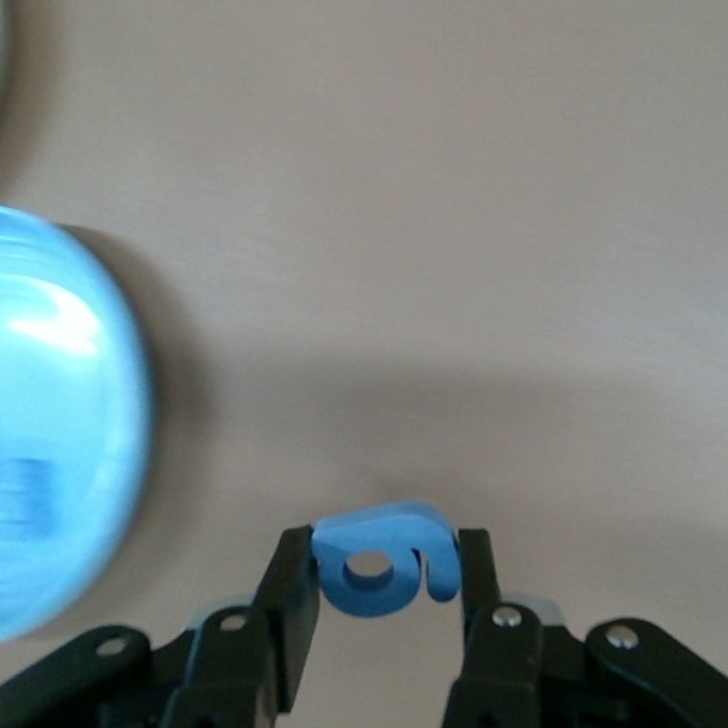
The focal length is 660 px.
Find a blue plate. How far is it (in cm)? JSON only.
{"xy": [19, 396], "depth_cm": 29.5}
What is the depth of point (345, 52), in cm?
27.8
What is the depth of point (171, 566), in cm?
27.7
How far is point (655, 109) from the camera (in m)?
0.248
